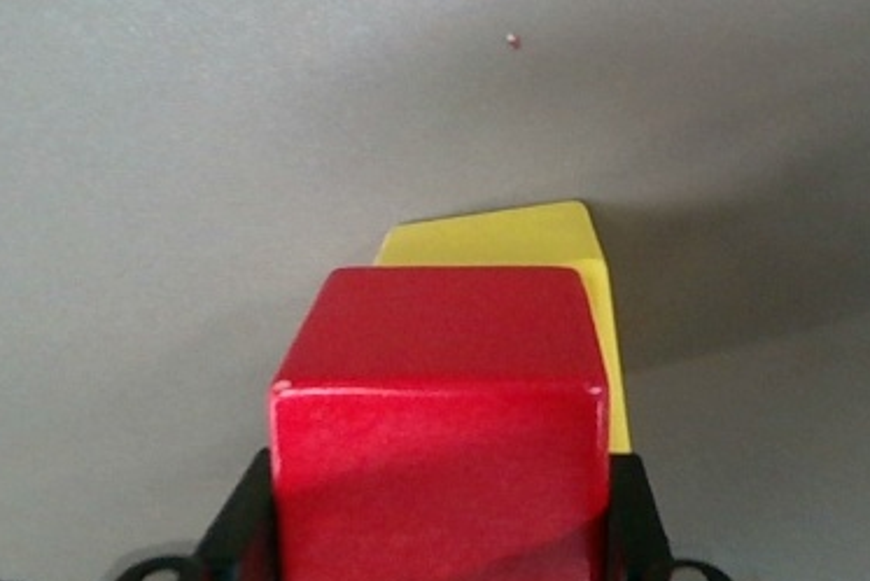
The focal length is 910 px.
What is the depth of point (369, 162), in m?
0.224
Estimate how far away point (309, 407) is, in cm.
13.2
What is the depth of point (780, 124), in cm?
22.3
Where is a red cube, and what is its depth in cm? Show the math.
Pixel: (435, 484)
Edges: (272, 468), (610, 460)
Size in pixels = sqrt((610 - 272)**2 + (468 - 460)**2) = 338 px
Real size ~ 5.0 cm
Distance from the camera = focal length * real size / size in pixels = 910 * 5.0 / 338 = 13.5 cm
